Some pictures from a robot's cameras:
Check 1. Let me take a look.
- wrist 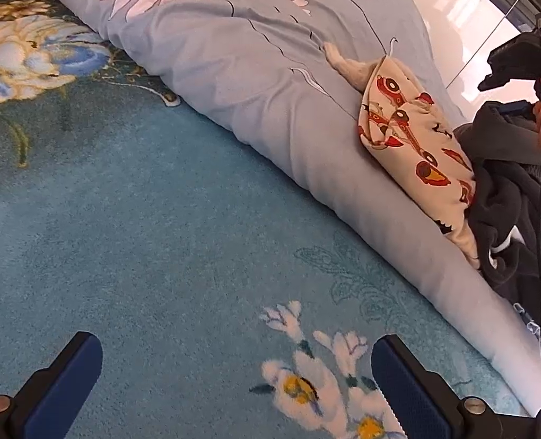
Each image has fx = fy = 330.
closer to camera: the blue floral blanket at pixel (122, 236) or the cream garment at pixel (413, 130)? the blue floral blanket
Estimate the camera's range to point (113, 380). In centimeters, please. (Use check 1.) 13.4 cm
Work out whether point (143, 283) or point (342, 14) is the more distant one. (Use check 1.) point (342, 14)
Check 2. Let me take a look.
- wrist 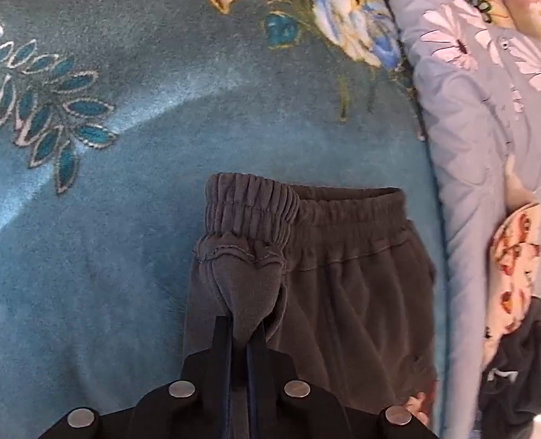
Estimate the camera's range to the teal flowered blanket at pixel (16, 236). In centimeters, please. 12.3 cm
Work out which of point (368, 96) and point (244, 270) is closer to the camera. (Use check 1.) point (244, 270)
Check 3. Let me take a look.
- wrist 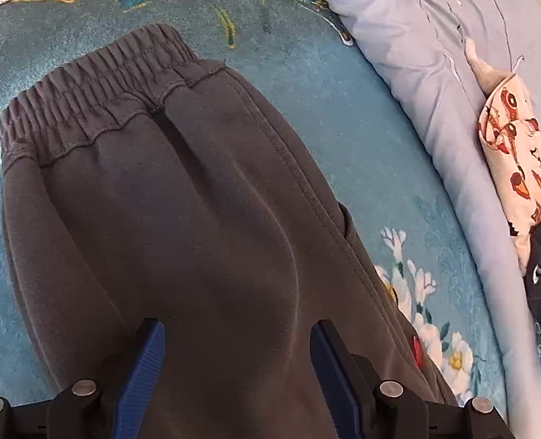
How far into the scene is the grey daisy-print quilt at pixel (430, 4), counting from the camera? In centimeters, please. 36.5 cm
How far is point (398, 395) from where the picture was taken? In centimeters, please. 6.8 cm
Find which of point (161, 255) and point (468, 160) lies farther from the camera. point (468, 160)
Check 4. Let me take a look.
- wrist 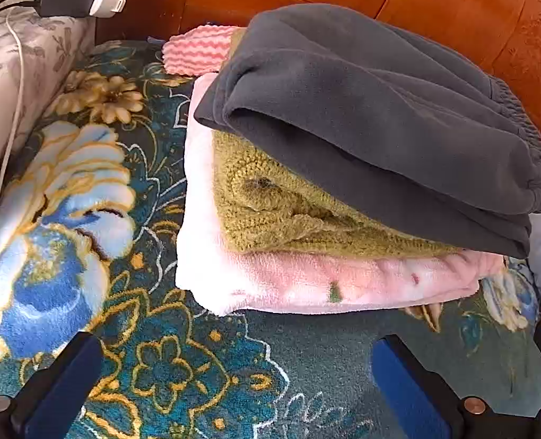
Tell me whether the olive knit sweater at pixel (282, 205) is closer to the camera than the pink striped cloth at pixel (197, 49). yes
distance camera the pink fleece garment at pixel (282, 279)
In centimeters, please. 17.9 cm
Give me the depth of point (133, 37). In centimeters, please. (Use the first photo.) 27.4 cm
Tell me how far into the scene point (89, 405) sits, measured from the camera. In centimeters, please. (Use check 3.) 5.7 cm
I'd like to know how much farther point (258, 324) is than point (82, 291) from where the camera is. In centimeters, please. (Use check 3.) 2.9 cm
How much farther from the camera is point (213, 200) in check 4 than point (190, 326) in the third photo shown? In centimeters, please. 7.1 cm
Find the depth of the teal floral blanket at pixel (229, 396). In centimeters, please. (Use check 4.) 17.1 cm
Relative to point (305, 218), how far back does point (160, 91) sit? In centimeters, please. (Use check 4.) 17.2 cm
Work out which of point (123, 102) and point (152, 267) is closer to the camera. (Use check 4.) point (152, 267)
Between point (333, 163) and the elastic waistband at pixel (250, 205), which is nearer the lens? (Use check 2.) the elastic waistband at pixel (250, 205)
